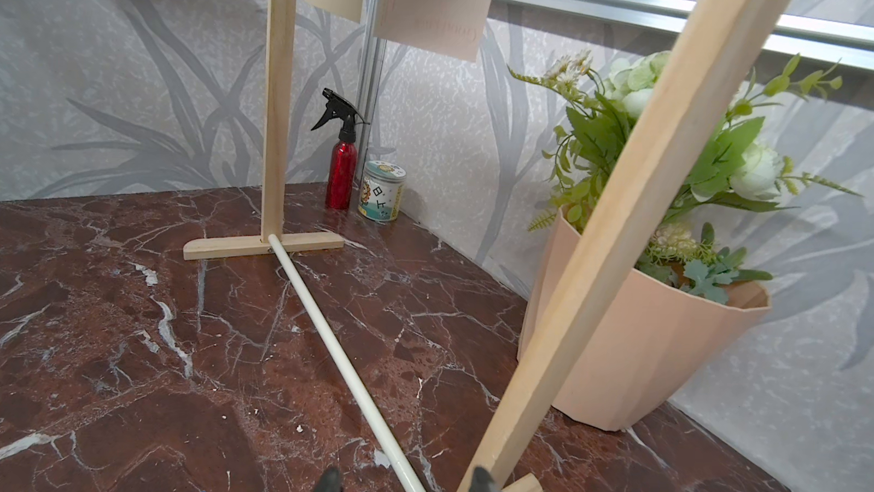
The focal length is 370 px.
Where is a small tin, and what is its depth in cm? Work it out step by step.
Position in the image: (383, 177)
Edges: (360, 187), (401, 195)
Apparent size = sqrt((401 - 360)^2 + (195 - 187)^2) = 42 px
True size: about 7.7 cm
Depth = focal length * true size / apparent size = 370 * 7.7 / 42 = 67.8 cm
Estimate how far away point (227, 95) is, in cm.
65.9
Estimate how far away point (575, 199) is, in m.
0.41
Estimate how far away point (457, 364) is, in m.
0.44
